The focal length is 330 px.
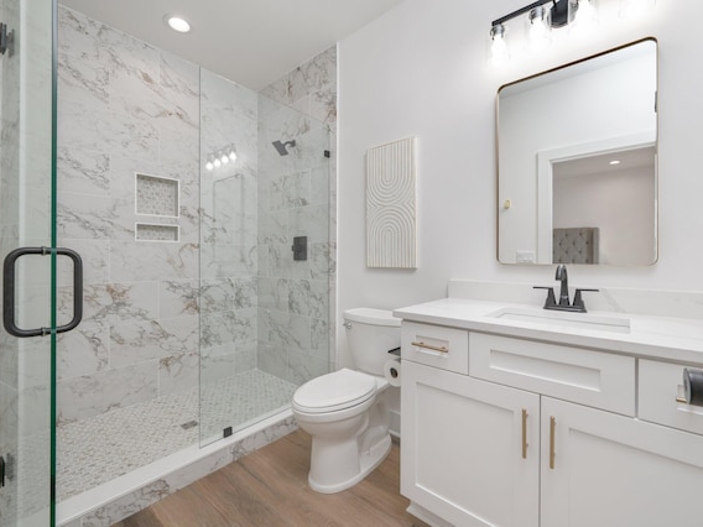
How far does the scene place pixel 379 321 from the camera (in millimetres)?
1845

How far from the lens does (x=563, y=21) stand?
1.39 m

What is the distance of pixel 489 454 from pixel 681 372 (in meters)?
0.62

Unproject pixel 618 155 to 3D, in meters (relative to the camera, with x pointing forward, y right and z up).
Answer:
(1.31, 1.09, 0.44)

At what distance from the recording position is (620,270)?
1.32 m

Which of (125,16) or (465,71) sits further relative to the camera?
(125,16)

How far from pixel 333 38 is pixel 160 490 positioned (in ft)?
9.46

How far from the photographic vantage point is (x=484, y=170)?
1.67 meters

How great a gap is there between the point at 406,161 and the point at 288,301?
1.33 meters

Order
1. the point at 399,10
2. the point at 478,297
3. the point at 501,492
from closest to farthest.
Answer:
the point at 501,492
the point at 478,297
the point at 399,10

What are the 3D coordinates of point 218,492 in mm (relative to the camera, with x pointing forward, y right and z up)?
(1589, -636, -1101)

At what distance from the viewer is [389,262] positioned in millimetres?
2072

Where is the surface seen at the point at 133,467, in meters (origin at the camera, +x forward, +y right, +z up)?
(1.68, -1.10, -1.02)

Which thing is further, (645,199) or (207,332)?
(207,332)

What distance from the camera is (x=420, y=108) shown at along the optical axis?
76.1 inches

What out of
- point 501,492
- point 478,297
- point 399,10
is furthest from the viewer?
point 399,10

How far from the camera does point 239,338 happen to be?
2418 millimetres

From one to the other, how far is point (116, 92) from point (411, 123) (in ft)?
6.61

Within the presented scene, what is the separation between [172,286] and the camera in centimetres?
253

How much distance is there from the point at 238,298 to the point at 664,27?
2.61 meters

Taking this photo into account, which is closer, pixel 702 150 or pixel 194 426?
pixel 702 150

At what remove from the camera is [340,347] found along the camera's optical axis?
2.41 m

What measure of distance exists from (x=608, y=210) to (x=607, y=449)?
93 cm
